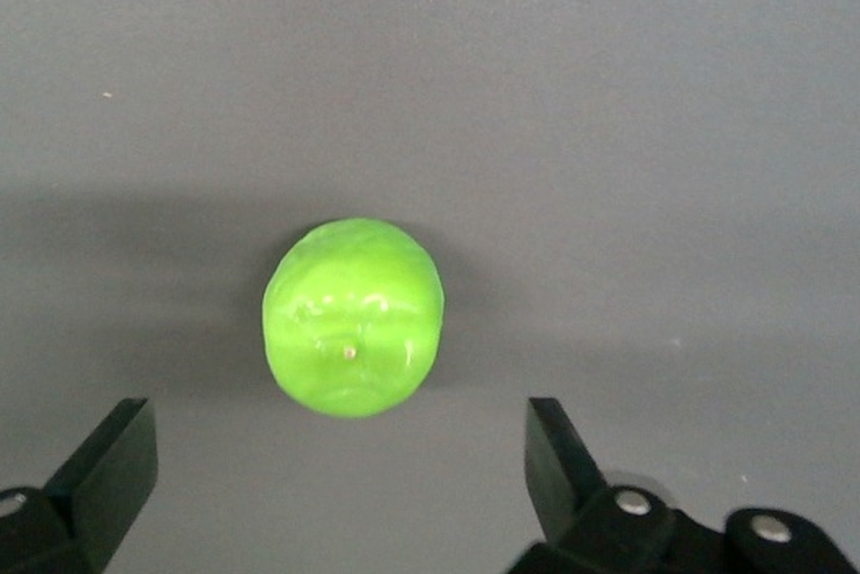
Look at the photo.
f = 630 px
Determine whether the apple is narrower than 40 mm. nope
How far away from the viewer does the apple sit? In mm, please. roughly 236 mm
